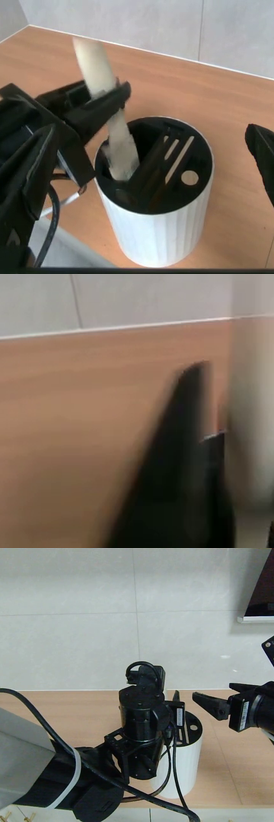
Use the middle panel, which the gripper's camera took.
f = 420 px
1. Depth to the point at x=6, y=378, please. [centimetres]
The camera is 61.8 centimetres from the point at x=6, y=378.
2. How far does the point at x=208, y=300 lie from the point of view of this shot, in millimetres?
The camera is 737 millimetres from the point at x=208, y=300.
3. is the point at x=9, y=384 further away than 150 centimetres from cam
no
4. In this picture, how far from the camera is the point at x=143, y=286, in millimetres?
About 711 millimetres.
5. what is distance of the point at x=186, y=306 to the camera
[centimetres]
I'd say 74.0 centimetres.
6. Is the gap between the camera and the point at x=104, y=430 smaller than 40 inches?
yes
